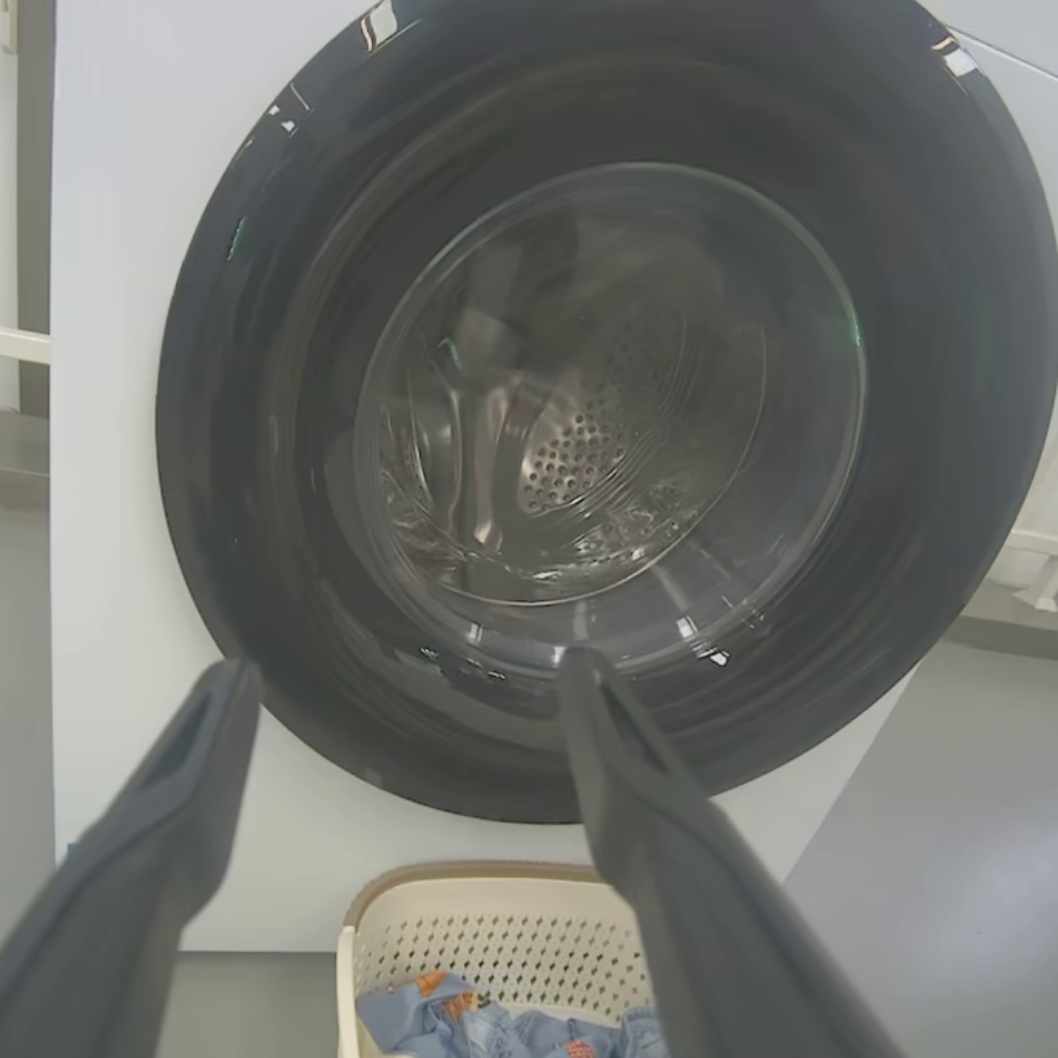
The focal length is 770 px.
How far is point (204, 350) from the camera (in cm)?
34.4
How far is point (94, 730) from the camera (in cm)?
46.1
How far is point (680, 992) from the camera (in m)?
0.072
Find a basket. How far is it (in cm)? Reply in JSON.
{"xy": [509, 933], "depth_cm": 58.5}
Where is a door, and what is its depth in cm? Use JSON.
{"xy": [247, 461], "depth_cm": 37.6}
